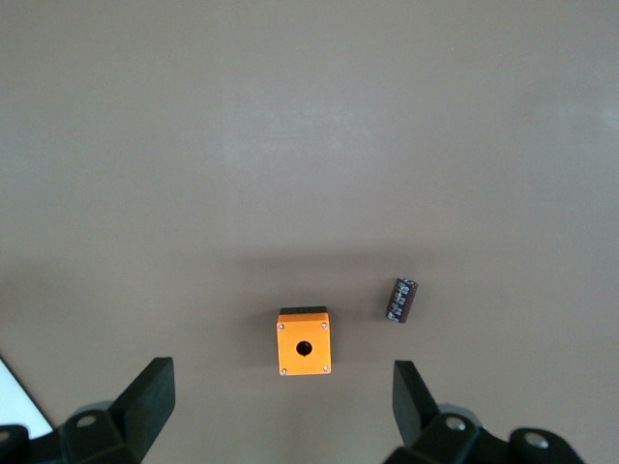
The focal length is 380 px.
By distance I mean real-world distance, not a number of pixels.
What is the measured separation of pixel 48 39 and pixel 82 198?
0.730 feet

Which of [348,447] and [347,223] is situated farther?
[348,447]

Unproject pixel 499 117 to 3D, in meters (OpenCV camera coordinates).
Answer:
(0.268, -0.166, 0.532)

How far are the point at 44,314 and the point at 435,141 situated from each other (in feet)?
2.107

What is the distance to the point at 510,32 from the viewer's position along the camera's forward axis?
51.6 cm

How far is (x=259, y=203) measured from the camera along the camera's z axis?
1.795 feet

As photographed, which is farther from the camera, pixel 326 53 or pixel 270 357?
pixel 270 357

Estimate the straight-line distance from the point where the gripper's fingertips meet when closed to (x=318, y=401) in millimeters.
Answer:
474

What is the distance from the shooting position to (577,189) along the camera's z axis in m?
0.546

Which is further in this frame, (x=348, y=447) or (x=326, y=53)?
(x=348, y=447)

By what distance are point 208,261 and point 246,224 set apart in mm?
80

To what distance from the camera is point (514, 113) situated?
53.1cm

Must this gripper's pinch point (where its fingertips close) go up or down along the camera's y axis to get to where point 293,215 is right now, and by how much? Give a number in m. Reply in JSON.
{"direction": "up", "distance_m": 0.087}

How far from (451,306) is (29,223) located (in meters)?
0.644

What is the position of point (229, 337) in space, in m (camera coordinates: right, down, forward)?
(-0.127, 0.161, 0.575)

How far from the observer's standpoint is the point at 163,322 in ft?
1.874

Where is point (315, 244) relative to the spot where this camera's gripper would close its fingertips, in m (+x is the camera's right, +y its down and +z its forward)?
(0.016, -0.044, 0.392)

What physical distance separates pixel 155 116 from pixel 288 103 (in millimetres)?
191

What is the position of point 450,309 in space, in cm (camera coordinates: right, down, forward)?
(21.1, 11.7, 57.0)

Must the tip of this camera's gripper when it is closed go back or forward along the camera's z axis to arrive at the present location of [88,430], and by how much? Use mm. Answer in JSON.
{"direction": "back", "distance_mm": 61}

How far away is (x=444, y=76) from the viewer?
52.4 centimetres

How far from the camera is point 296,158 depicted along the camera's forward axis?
53.8 centimetres

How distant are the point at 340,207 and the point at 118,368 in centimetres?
42.8

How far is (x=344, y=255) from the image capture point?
55.8 cm

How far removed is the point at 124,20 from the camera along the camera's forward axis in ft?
1.679
